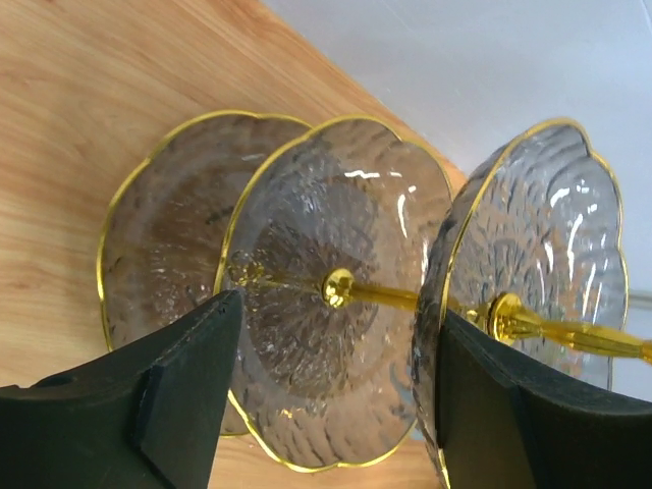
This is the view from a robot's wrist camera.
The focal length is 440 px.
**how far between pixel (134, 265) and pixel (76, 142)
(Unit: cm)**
8.4

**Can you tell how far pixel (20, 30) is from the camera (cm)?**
25.2

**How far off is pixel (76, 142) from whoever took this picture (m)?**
0.274

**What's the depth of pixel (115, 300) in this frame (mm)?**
280

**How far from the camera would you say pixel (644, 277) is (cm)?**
76.7

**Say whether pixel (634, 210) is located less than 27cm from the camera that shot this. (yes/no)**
no

